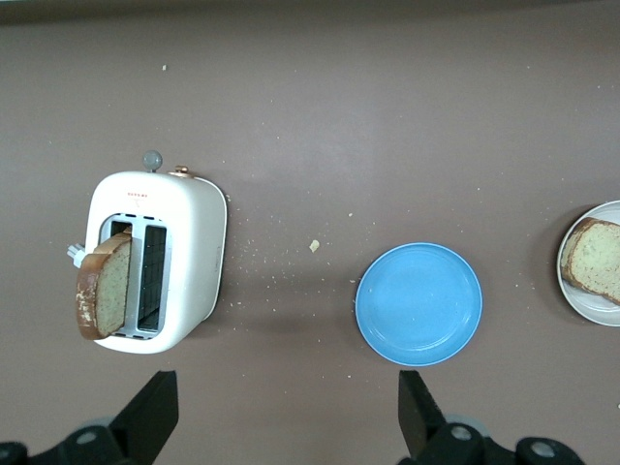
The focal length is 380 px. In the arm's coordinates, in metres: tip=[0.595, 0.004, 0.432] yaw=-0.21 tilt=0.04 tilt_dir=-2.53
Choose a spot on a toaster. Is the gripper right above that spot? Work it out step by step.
Toaster: at (172, 210)
Where the gripper would land: (314, 242)
Offset right in the picture ≈ -0.160 m
Offset up in the picture ≈ 0.063 m
Picture right, in the arm's axes = (cos(yaw), sin(yaw)) = (cos(-0.21), sin(-0.21)) = (0.978, -0.208)
Picture up, in the arm's axes = (-sin(yaw), cos(yaw)) = (0.208, 0.978)
Move = offset right · picture right + offset up · picture up = -0.160 · (0.978, -0.208) + 0.063 · (0.208, 0.978) = (-0.143, 0.095) m
Target = tip + move = (0.595, 0.004) + (-0.143, 0.095) = (0.452, 0.099) m
Distance to move = √((-0.143)² + 0.095²) = 0.172 m
Lined up (within 0.02 m)? 0.172 ≥ 0.02, so no
